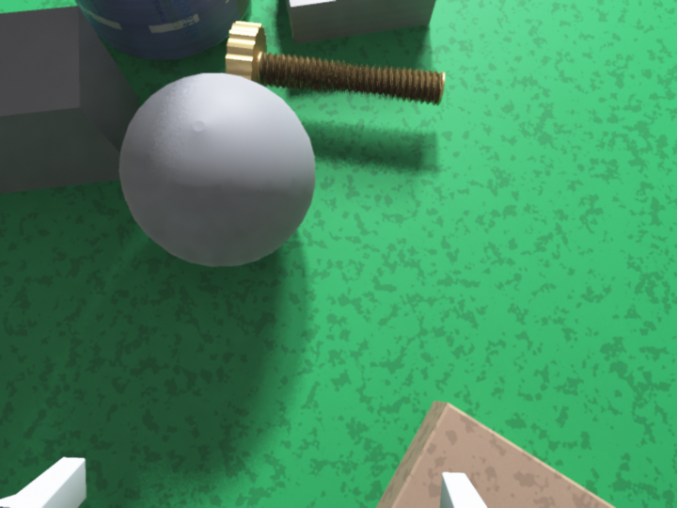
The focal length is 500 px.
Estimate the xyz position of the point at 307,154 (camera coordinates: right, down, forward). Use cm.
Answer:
(-0.9, -2.8, 14.3)

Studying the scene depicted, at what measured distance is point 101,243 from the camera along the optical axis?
6.88 inches

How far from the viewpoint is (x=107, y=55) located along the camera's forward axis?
163 mm

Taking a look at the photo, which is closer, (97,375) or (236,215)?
(236,215)

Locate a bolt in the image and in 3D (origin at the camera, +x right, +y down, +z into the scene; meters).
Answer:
(322,75), at (-0.006, -0.062, 0.175)

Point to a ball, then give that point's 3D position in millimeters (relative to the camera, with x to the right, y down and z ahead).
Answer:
[217, 169], at (-30, -21, 124)

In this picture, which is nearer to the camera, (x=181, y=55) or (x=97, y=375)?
(x=97, y=375)

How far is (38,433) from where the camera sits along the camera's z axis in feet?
0.521

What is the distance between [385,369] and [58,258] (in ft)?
0.386

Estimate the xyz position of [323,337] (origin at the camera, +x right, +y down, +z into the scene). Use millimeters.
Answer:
(-5, 28, 168)

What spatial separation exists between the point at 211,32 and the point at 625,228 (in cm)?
16.6

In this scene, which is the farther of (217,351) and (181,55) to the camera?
(181,55)

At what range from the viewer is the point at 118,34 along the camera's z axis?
17.7 centimetres

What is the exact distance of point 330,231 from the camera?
0.178 meters

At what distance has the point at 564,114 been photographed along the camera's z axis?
0.192 meters

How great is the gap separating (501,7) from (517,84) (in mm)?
35

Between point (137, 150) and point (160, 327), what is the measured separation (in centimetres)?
6.5

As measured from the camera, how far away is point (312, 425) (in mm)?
161

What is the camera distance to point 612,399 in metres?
0.166
